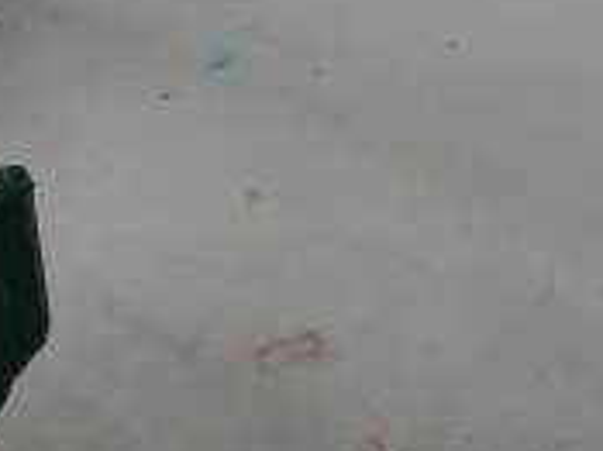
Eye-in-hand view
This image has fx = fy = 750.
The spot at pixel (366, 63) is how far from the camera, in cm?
Approx. 23.0 centimeters.
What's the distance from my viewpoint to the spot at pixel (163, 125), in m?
Approx. 0.211 meters.
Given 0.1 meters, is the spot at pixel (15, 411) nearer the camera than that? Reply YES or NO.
NO.
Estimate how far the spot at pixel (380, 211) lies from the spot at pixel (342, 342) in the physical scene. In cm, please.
Approx. 4.0 centimeters.
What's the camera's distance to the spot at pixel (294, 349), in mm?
Approx. 161 millimeters.
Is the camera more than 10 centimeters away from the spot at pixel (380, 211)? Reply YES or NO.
YES.
